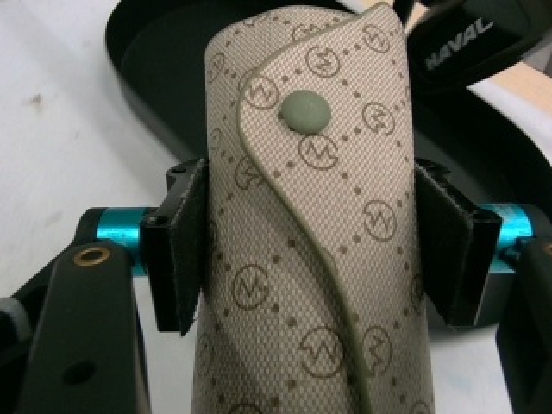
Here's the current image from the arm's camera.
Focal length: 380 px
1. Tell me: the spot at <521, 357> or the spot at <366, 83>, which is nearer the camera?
The spot at <521, 357>
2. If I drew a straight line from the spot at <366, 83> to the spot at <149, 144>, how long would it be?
157 mm
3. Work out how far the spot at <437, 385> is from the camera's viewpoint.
167 mm
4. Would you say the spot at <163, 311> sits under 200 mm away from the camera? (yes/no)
Yes
